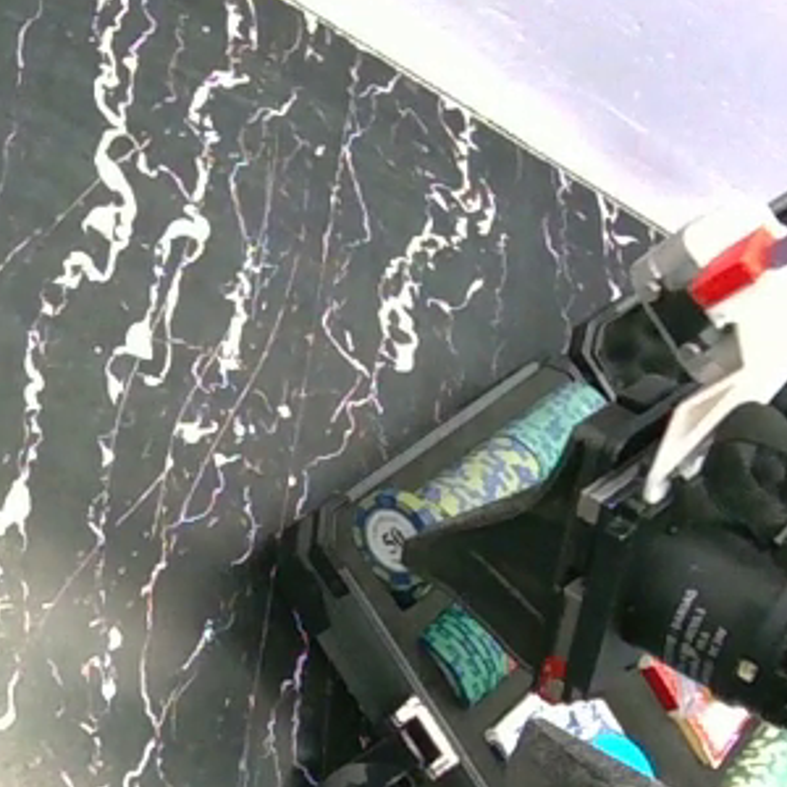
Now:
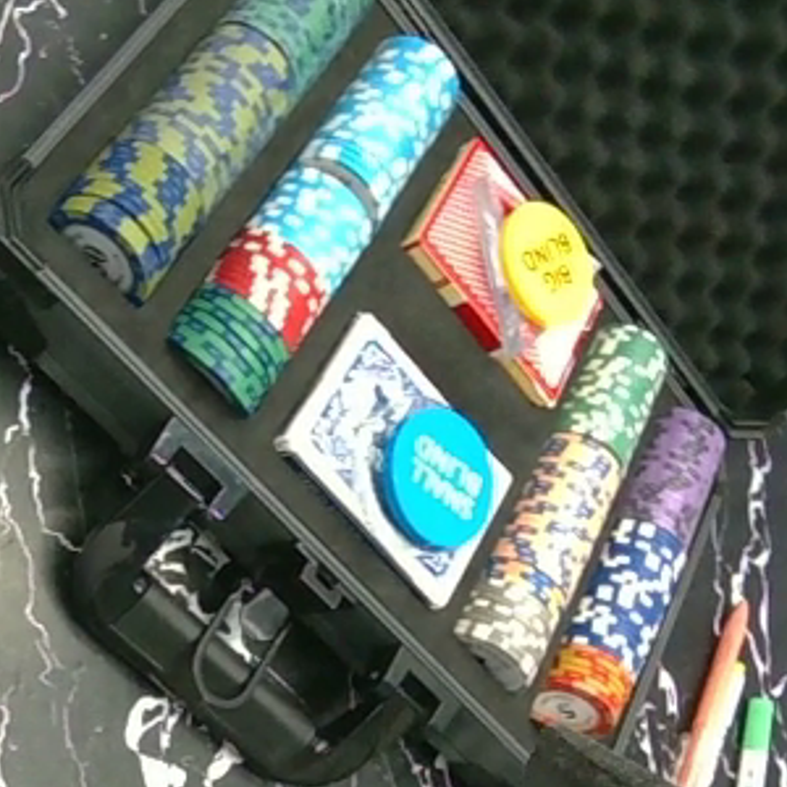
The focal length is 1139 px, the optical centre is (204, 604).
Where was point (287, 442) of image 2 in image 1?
[495, 734]
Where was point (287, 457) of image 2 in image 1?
[492, 746]
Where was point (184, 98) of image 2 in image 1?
[463, 477]
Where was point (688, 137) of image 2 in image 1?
out of view
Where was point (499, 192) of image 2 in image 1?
hidden
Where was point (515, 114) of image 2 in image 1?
hidden
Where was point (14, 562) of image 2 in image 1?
[268, 780]
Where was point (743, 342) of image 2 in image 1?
out of view
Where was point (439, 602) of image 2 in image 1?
out of view
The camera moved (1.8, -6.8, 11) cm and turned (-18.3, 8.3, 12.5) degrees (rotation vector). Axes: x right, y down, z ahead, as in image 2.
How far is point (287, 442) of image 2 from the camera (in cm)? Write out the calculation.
In image 1: (495, 734)
Lens distortion: small
Corrected for the turn = (495, 734) rotated by (18.3, -8.3, -12.5) degrees = (310, 321)
Shift in y = 321 - 442 = -121 px
Pixels from centre = 321 - 604 = -283 px
Depth = (focal length × move down - pixels from centre × move ahead) / shift = (1139 × (-6.8) - (-283) × 11) / (-121) = (-7745.2 - (-3113)) / (-121) = -4632.2 / (-121) = 38.3 cm
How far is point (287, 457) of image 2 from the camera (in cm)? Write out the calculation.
In image 1: (492, 746)
Lens distortion: small
Corrected for the turn = (492, 746) rotated by (18.3, -8.3, -12.5) degrees = (309, 334)
Shift in y = 334 - 457 = -123 px
Pixels from centre = 334 - 604 = -270 px
Depth = (focal length × move down - pixels from centre × move ahead) / shift = (1139 × (-6.8) - (-270) × 11) / (-123) = (-7745.2 - (-2970)) / (-123) = -4775.2 / (-123) = 38.8 cm
